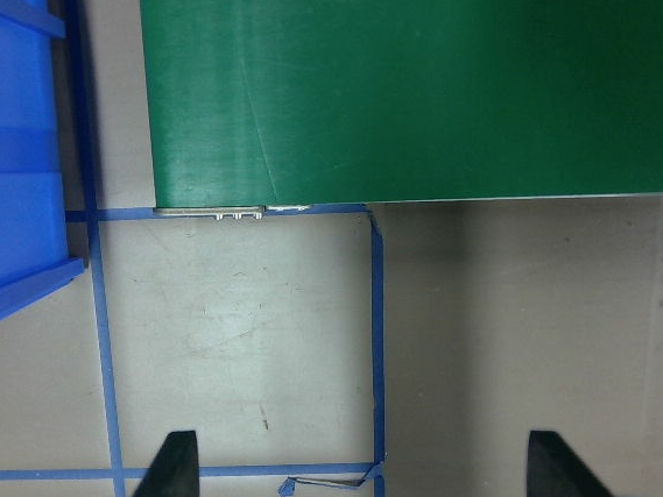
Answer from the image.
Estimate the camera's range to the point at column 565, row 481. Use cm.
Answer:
12.3
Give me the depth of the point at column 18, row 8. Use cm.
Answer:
36.3
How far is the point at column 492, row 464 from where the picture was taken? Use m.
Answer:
0.495
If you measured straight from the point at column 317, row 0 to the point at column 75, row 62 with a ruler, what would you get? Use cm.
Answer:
21.0
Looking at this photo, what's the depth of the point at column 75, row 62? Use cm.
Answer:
43.2
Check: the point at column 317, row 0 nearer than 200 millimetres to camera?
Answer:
no
